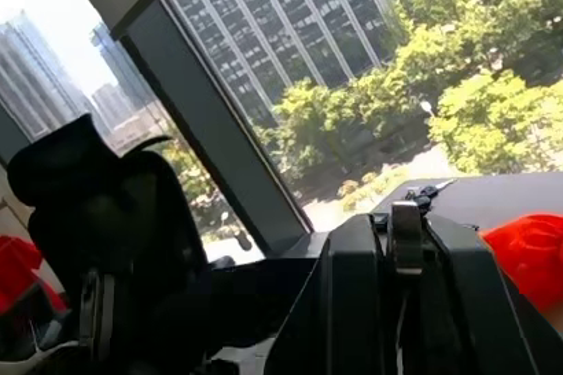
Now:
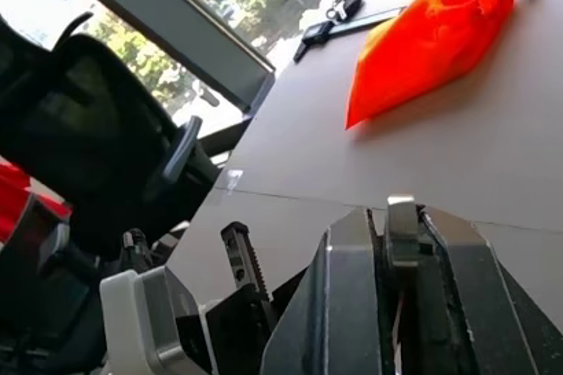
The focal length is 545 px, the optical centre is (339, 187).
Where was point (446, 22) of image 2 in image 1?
[526, 260]
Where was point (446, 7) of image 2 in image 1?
[528, 246]
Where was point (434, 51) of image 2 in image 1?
hidden
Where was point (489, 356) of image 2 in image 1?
on the gripper
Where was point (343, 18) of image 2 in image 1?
hidden
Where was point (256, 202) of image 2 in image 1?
hidden
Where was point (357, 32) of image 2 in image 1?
hidden
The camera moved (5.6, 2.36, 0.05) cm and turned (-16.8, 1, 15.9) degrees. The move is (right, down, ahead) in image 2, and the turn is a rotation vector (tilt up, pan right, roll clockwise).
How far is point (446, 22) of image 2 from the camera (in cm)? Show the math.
Match in image 1: (526, 260)
Lens distortion: small
Without the rotation = (526, 260) rotated by (16.8, -1, -15.9) degrees = (509, 47)
Shift in x = 509 - 446 = 63 px
Pixels from centre = 509 - 339 = 170 px
Depth = (focal length · move right - pixels from centre · move ahead) / shift = (545 · 5.6 - 170 · 0.05) / 63 = (3052 - 8.5) / 63 = 3043.5 / 63 = 48.3 cm
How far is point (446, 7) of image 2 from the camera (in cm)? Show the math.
Match in image 1: (528, 246)
Lens distortion: small
Without the rotation = (528, 246) rotated by (16.8, -1, -15.9) degrees = (509, 33)
Shift in x = 509 - 446 = 63 px
Pixels from centre = 509 - 339 = 170 px
Depth = (focal length · move right - pixels from centre · move ahead) / shift = (545 · 5.6 - 170 · 0.05) / 63 = (3052 - 8.5) / 63 = 3043.5 / 63 = 48.3 cm
